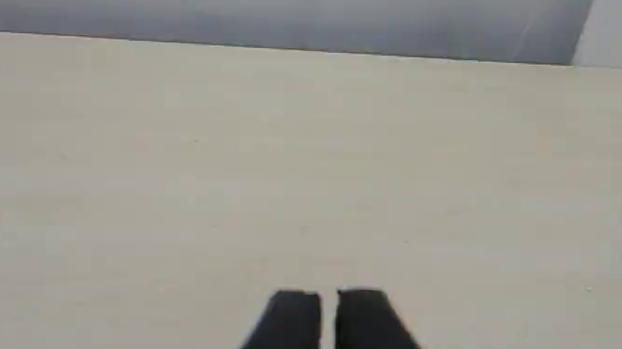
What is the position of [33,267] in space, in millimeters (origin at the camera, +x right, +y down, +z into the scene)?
(-139, 47, 418)

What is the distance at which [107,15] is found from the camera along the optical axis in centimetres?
70.3

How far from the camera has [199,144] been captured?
542 mm

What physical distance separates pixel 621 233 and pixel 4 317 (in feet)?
1.13

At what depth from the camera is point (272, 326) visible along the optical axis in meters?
0.10

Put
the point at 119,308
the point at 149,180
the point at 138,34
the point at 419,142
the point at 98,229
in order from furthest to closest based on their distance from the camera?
the point at 138,34 > the point at 419,142 > the point at 149,180 > the point at 98,229 > the point at 119,308

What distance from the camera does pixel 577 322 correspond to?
1.373 feet

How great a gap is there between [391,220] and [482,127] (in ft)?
0.50

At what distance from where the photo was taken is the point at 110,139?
0.54 meters

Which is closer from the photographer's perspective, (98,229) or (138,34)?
(98,229)

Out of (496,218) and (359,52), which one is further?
(359,52)

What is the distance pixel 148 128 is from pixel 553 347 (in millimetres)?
297

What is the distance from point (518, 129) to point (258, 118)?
0.19 metres

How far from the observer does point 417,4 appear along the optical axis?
715 millimetres

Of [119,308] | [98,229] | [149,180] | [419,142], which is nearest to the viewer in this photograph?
[119,308]

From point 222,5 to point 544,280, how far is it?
385 mm

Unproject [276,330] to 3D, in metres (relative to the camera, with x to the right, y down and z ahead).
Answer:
(-0.004, 0.019, 0.100)

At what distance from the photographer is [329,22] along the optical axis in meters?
0.72

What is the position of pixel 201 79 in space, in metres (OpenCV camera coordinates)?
(-0.083, -0.073, 0.629)

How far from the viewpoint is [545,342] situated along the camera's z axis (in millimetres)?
402

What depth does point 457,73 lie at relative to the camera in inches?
26.92

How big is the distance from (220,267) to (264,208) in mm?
62

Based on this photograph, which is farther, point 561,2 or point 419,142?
point 561,2
